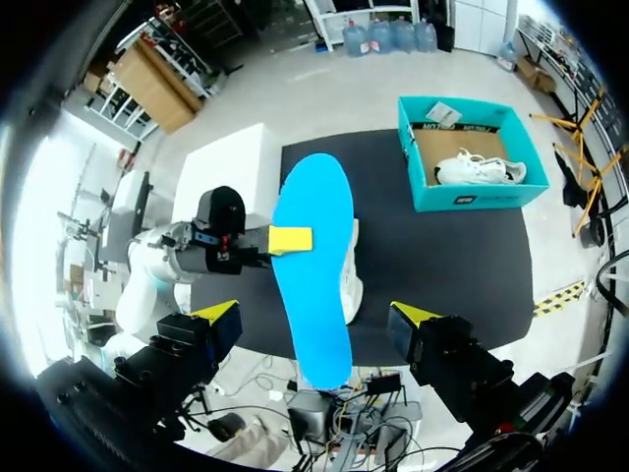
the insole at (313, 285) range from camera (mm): 194
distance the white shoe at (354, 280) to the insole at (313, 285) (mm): 307
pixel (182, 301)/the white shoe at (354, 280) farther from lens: pixel (182, 301)
